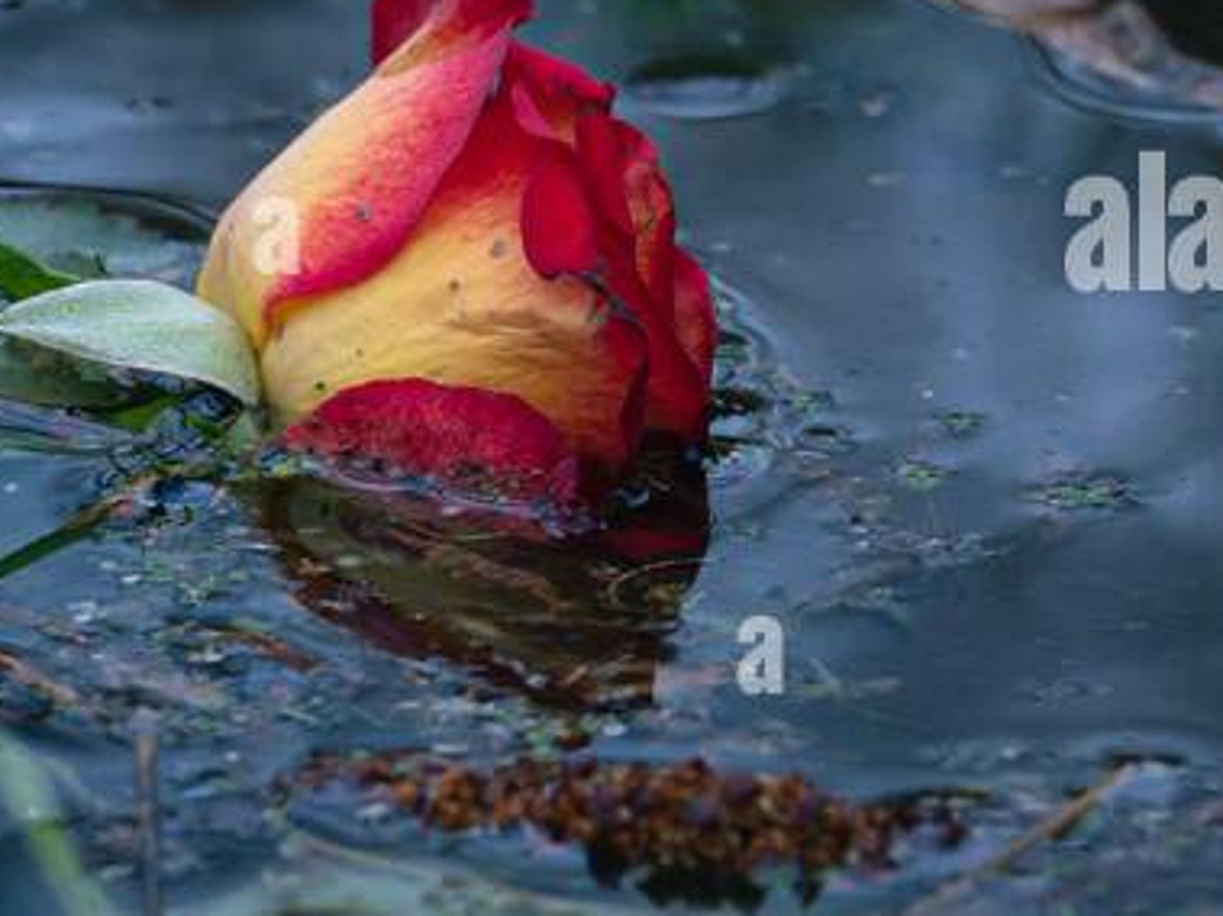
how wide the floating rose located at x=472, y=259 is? About 58 mm, judging by the image.
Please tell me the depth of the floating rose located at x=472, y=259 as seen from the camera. Approximately 753 mm.
